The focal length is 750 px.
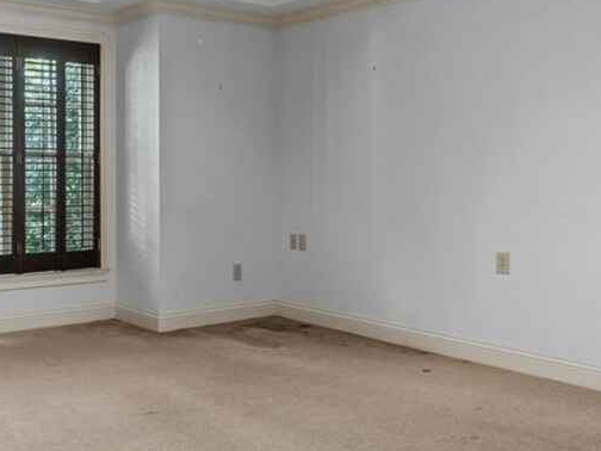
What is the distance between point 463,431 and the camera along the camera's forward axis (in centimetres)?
369

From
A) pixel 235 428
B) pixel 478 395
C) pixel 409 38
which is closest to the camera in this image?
pixel 235 428

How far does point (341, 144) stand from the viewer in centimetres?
571

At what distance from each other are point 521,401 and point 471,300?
917mm

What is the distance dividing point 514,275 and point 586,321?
48 cm

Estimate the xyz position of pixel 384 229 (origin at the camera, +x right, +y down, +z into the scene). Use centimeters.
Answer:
(57, 2, 546)

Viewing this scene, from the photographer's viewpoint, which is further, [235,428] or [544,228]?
[544,228]

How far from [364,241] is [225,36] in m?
1.92

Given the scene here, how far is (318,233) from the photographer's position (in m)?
5.92

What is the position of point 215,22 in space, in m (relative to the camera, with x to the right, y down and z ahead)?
(-0.67, -1.59, 5.74)

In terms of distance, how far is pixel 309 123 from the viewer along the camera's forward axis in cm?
593

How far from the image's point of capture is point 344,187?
5714 mm

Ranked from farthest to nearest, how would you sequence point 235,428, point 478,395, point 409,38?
1. point 409,38
2. point 478,395
3. point 235,428

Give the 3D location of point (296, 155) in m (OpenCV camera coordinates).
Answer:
(-0.05, -0.57, 6.07)

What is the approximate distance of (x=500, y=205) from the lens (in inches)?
190

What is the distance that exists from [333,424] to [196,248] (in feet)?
7.74

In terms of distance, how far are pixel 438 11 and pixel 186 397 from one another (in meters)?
2.96

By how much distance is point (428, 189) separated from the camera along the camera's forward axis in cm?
518

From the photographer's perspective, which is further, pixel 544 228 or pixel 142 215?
pixel 142 215

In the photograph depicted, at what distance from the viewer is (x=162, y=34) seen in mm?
5392

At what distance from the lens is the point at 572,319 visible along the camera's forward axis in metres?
4.53

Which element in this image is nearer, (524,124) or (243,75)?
(524,124)

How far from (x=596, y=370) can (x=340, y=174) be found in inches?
85.3
